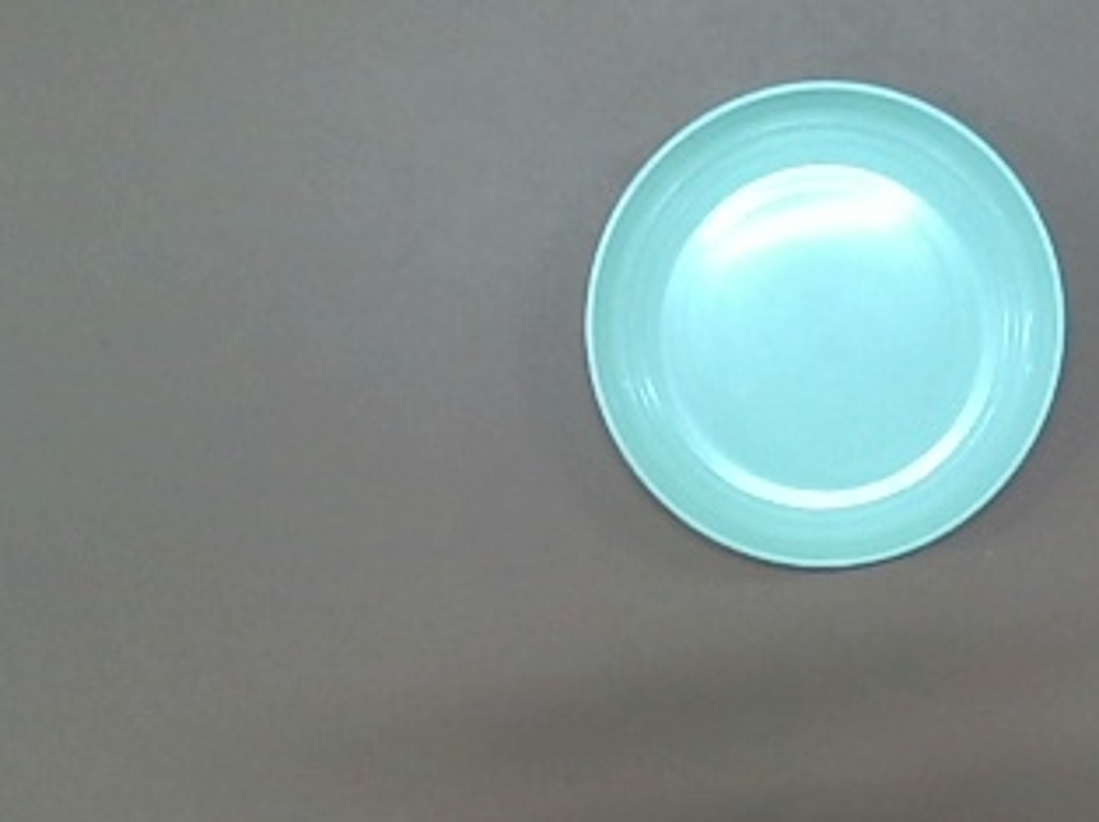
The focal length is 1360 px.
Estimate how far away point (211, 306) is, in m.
0.580
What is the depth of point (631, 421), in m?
0.573
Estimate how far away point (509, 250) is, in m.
0.578
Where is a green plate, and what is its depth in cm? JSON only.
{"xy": [827, 292], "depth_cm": 57.9}
